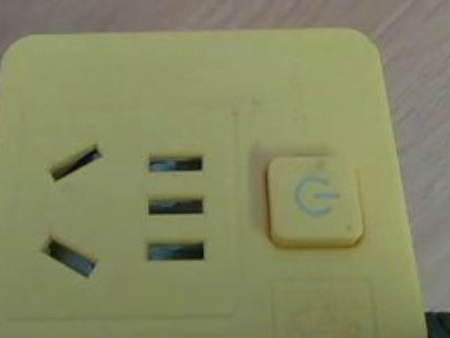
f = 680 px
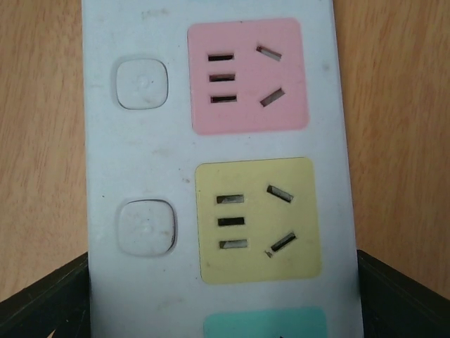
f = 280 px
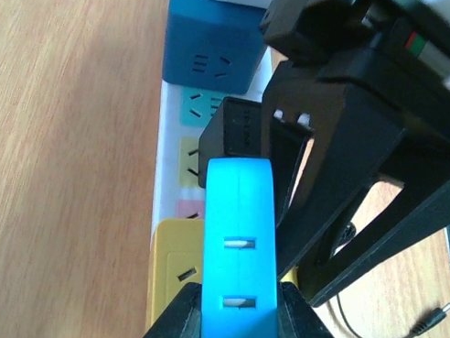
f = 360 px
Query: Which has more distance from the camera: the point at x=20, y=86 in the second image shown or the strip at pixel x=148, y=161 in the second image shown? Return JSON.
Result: {"value": "point at x=20, y=86 in the second image shown"}
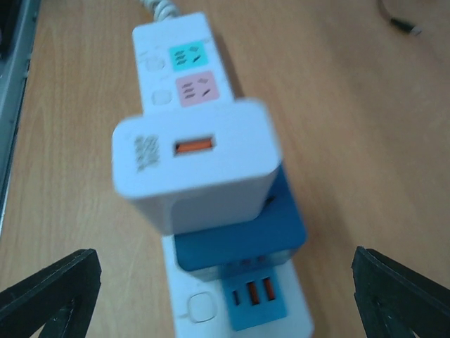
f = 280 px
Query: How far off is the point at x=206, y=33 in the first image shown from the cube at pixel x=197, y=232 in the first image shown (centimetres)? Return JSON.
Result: {"value_cm": 3}
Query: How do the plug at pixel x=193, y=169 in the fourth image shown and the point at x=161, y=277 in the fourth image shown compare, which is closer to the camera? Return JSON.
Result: {"value": "plug at pixel x=193, y=169 in the fourth image shown"}
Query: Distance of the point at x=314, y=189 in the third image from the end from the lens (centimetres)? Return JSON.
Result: {"value_cm": 8}
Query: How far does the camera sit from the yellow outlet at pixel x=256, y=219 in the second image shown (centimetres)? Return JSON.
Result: {"value_cm": 8}
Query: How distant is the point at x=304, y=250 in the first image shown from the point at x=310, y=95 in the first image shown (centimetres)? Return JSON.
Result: {"value_cm": 2}
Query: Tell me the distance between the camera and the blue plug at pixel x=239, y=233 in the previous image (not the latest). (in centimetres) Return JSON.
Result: {"value_cm": 8}
